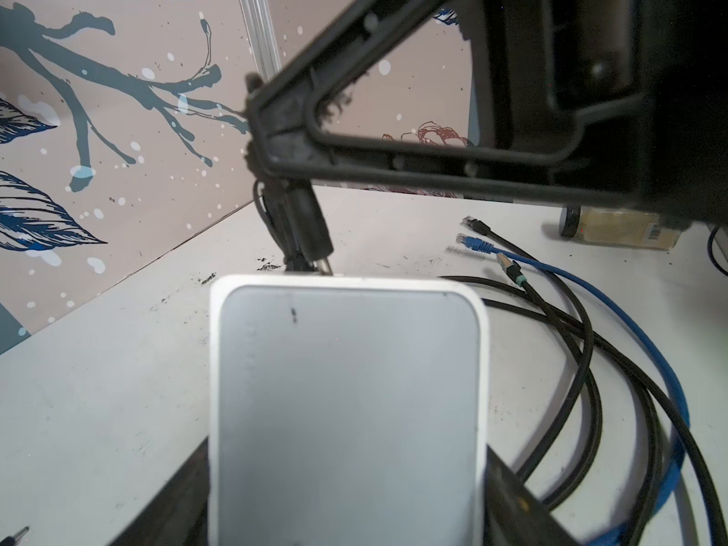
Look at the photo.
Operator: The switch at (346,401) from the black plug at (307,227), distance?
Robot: 41 millimeters.
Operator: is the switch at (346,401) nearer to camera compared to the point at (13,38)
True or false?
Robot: True.
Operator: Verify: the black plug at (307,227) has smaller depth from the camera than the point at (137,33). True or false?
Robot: True.
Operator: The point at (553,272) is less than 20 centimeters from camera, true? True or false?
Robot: False.
